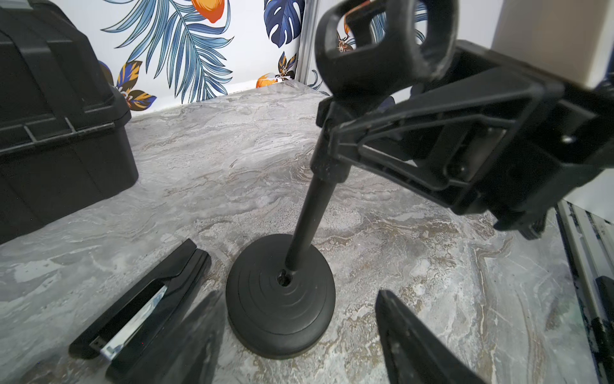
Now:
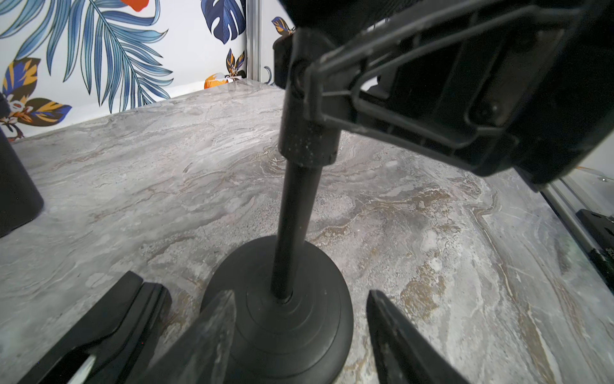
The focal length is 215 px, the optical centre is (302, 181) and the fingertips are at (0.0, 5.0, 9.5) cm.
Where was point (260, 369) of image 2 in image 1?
[260, 323]
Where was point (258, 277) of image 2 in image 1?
[270, 263]
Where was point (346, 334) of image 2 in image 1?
[325, 320]
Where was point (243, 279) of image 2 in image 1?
[259, 262]
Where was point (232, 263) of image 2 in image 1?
[254, 248]
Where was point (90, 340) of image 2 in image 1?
[165, 276]
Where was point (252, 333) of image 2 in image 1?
[259, 300]
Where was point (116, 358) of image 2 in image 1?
[178, 291]
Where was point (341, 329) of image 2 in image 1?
[321, 315]
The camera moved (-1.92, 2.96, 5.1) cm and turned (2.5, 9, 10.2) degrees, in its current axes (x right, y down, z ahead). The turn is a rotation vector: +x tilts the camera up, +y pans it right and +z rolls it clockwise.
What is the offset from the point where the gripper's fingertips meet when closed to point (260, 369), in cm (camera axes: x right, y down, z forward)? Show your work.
Same point in image 1: (260, 323)
Lens distortion: small
Without the rotation = (260, 323) rotated by (-2.5, -9, -10.2) degrees = (251, 351)
Disparity in y = 351 - 369 = -18 px
Pixels from centre = 351 - 181 = 170 px
Depth = (focal length * move down - pixels from centre * move ahead) / disparity = (215 * 2.96 - 170 * 5.1) / (-18) = (636.4 - 867) / (-18) = -230.6 / (-18) = 12.8 cm
Right of the camera ~ -2.5 cm
Down from the camera ~ 10.5 cm
Offset = (right, down, depth) - fingertips = (-2.5, 10.5, 12.8) - (0.0, 5.0, 9.5) = (-2.5, 5.5, 3.3) cm
Between the fingers? no
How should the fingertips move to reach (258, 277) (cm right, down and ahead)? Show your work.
Same point in image 1: (270, 263)
Lens distortion: small
Without the rotation = (270, 263) rotated by (-2.5, -9, -10.2) degrees = (251, 284)
Disparity in x = 251 - 258 = -7 px, too small to triangulate
Depth ~ 16.8 cm
Right of the camera ~ -3.5 cm
Down from the camera ~ 7.1 cm
Offset = (right, down, depth) - fingertips = (-3.5, 7.1, 16.8) - (0.0, 5.0, 9.5) = (-3.5, 2.1, 7.3) cm
Between the fingers? no
